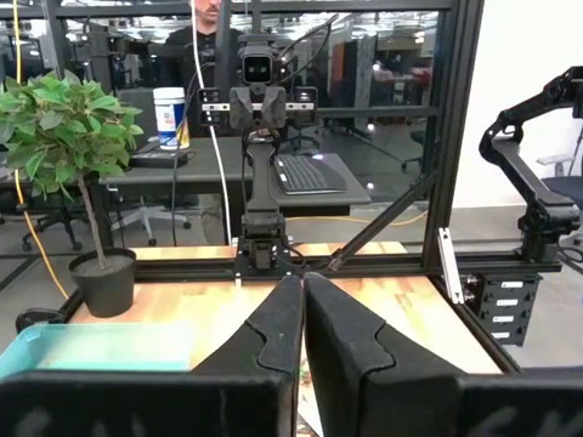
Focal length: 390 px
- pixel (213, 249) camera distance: 96cm
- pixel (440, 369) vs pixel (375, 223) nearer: pixel (440, 369)
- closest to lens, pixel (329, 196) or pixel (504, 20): pixel (329, 196)
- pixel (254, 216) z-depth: 79cm
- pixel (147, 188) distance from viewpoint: 111cm
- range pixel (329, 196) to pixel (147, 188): 53cm
